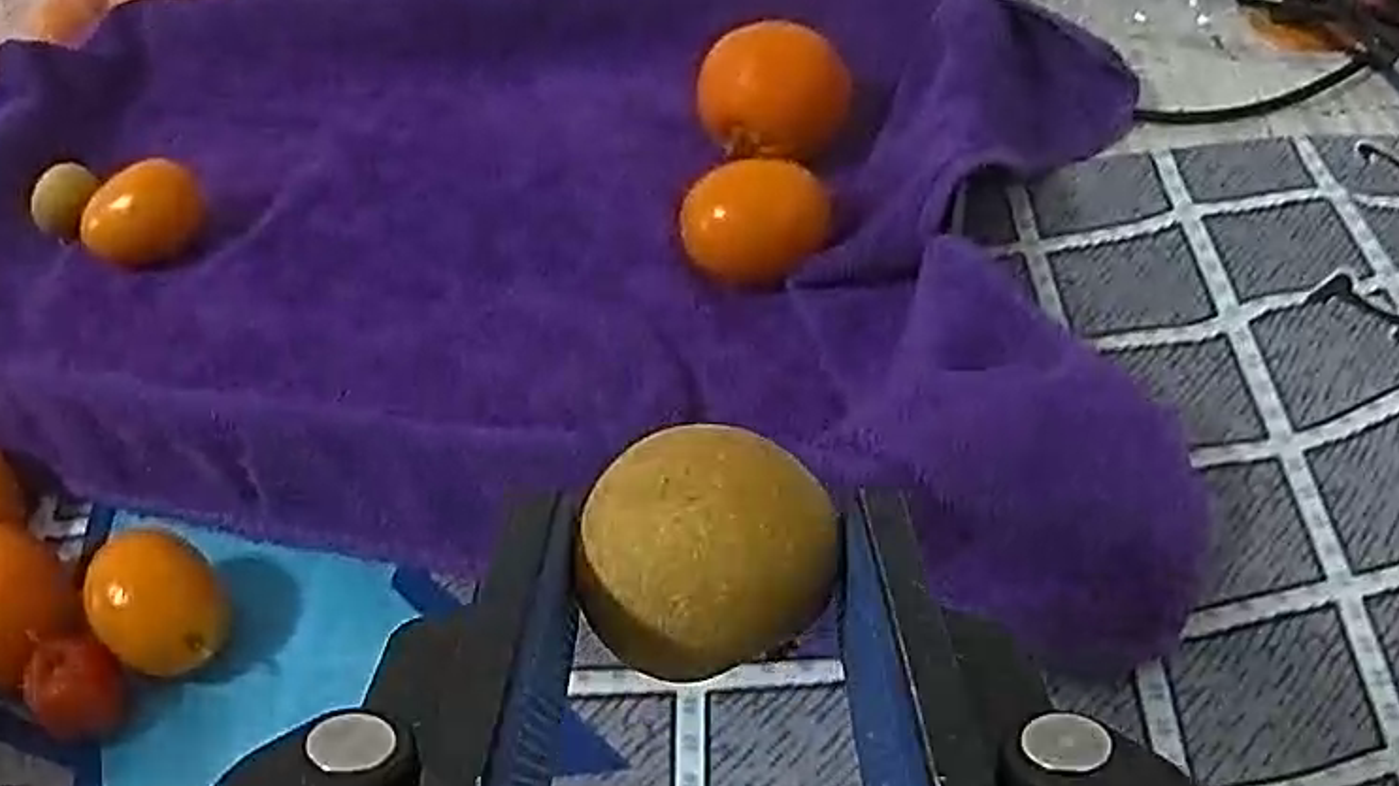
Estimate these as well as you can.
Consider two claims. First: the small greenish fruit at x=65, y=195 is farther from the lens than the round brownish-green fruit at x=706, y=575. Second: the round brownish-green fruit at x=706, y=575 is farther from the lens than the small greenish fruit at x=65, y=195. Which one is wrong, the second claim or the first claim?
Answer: The second claim.
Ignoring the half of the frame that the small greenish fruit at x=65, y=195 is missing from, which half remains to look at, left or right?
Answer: Left.
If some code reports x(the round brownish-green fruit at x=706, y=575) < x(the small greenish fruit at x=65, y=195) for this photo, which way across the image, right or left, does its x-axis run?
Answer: Left.
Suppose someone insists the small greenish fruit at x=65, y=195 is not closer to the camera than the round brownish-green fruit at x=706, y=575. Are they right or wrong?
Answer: Right.
